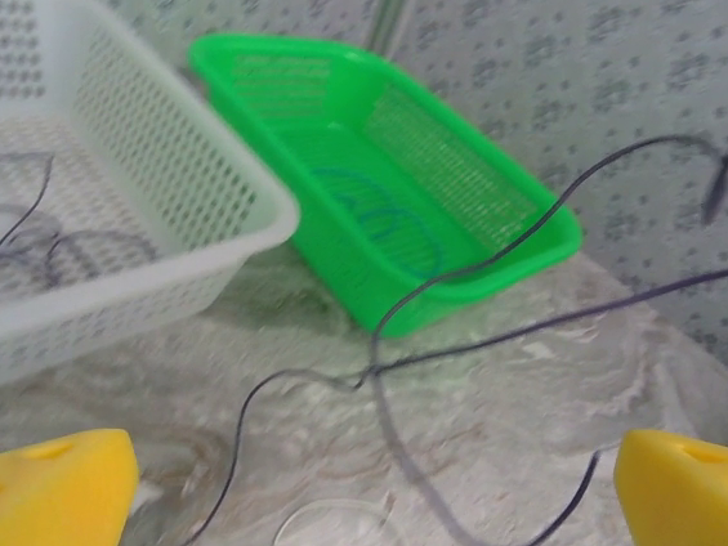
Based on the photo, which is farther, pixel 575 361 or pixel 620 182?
pixel 620 182

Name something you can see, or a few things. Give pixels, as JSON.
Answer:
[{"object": "purple cable", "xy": [490, 339]}]

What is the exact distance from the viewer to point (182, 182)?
388 millimetres

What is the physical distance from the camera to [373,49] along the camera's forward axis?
32.80 inches

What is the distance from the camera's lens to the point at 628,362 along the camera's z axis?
1.711 ft

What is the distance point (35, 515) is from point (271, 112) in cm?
55.8

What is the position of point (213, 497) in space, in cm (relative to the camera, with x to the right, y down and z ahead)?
(-8.6, 12.8, 28.8)

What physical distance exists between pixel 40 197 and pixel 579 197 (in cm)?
64.4

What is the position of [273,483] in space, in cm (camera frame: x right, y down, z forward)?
(-5.5, 12.8, 30.7)

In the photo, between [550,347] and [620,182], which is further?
[620,182]

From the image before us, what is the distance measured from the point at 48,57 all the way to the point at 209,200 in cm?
23.5

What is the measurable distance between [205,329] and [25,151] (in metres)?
0.228

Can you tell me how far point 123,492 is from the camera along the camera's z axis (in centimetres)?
9.2

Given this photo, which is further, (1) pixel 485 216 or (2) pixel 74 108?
(1) pixel 485 216

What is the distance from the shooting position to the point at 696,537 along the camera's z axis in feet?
0.238

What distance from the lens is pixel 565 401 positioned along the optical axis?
447mm

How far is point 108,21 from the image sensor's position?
1.389 feet

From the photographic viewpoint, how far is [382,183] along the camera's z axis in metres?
0.590
